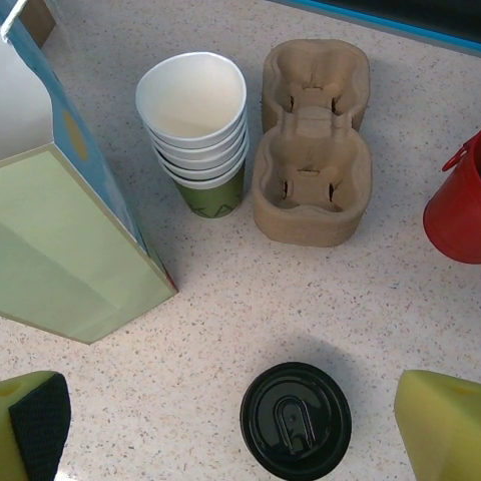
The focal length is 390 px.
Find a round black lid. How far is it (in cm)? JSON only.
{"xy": [295, 410], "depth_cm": 33.3}
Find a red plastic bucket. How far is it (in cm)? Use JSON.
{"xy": [470, 224], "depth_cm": 35.5}
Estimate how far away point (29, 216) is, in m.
0.212
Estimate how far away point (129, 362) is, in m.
0.403
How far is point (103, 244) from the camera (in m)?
0.270
